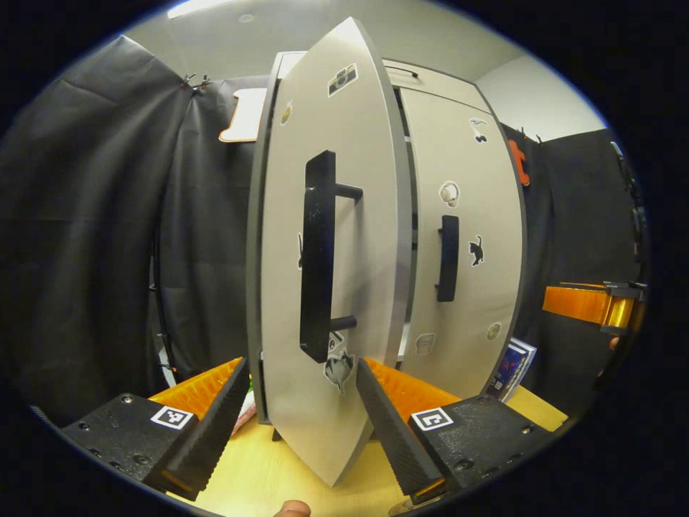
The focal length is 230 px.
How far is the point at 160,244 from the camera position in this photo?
1.690 ft

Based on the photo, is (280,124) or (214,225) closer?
(280,124)

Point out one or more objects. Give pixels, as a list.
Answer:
- light wooden table (249, 467)

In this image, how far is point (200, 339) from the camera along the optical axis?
59.5cm

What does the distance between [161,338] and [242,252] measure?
0.435m

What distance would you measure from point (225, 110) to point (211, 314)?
2.609ft

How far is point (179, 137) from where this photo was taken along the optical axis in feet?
1.668

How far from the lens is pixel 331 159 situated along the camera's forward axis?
0.459 ft

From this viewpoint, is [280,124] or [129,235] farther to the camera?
[129,235]

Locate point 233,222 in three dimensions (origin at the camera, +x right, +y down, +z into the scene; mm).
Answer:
(-323, -122, 612)

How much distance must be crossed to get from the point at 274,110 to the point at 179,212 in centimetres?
46.7

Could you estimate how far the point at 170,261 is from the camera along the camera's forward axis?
0.535 meters

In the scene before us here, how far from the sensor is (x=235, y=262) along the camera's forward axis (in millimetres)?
623

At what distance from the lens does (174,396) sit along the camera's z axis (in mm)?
67

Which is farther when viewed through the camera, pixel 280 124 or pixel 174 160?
pixel 174 160

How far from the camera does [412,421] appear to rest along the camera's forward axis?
0.219 feet

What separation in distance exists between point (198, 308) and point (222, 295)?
98 mm

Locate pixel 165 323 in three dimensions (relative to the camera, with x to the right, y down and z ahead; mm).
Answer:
(-548, 234, 527)
